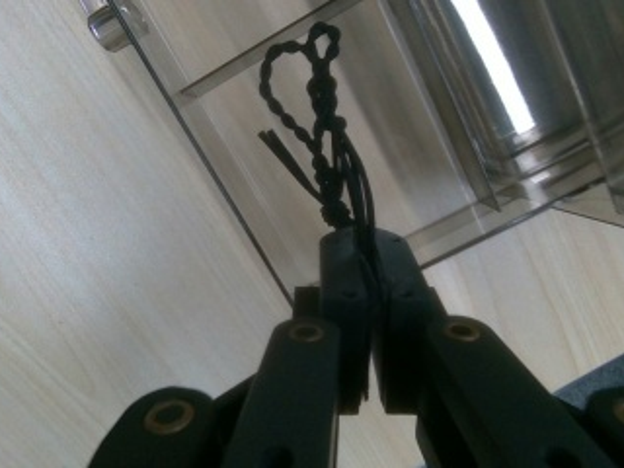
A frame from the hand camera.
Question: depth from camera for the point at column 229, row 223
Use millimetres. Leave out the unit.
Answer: 173

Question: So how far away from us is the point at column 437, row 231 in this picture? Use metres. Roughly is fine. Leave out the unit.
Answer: 0.18

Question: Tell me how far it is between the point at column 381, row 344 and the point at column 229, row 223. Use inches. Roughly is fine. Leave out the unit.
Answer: 4

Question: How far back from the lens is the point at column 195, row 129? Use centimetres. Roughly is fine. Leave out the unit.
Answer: 16

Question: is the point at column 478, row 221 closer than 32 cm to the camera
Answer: yes

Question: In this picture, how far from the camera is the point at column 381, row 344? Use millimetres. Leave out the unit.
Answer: 81

